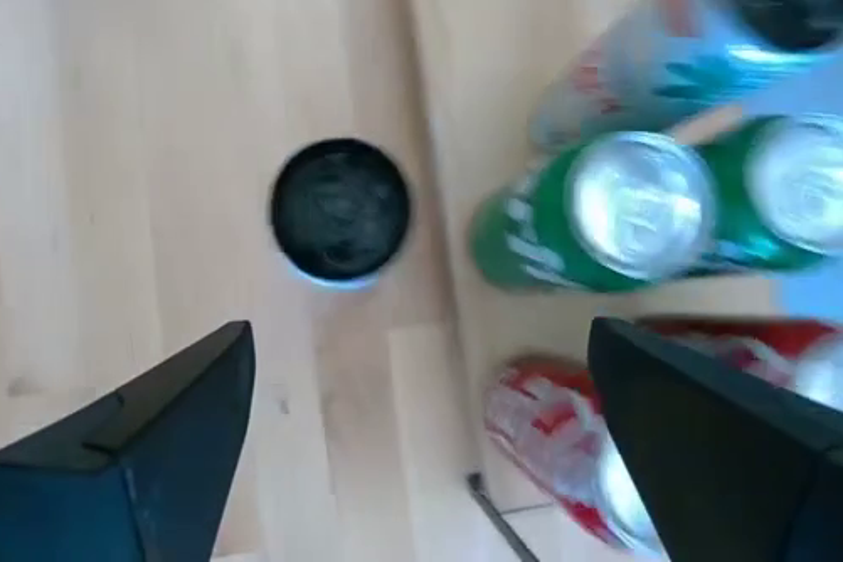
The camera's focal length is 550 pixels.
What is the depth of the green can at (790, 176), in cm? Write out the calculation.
Real span: about 5.9 cm
Edges: (788, 117), (794, 270)
Apparent span = sqrt((794 - 788)^2 + (270 - 117)^2) = 153 px
Distance = focal length * real span / apparent span = 550 * 5.9 / 153 = 21.2 cm
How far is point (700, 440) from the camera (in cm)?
7.4
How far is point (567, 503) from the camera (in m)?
0.206
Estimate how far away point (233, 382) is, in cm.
9.3
